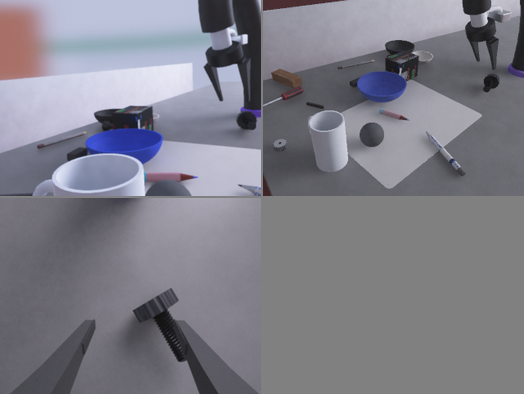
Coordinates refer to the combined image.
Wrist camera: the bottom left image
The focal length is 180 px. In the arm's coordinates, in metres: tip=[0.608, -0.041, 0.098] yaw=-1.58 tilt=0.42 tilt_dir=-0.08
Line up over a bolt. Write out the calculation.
Bolt: pixel (162, 319)
Spot straight below the gripper: (132, 319)
Gap right in the picture ≈ 0.030 m
Gap up in the picture ≈ 0.001 m
Picture right, in the arm's axes = (cos(yaw), sin(yaw)) = (cos(-1.58), sin(-1.58)) = (-0.009, -1.000)
Picture up, in the arm's axes = (-sin(yaw), cos(yaw)) = (1.000, -0.009)
Move = gap right × picture right + gap up × picture up = 0.030 × (-0.009, -1.000) + 0.001 × (1.000, -0.009) = (0.001, -0.030) m
Target = tip + move = (0.608, -0.041) + (0.001, -0.030) = (0.609, -0.071) m
Distance to move = √(0.001² + (-0.030)²) = 0.030 m
Lined up already (within 0.02 m)? 0.030 ≥ 0.02, so no
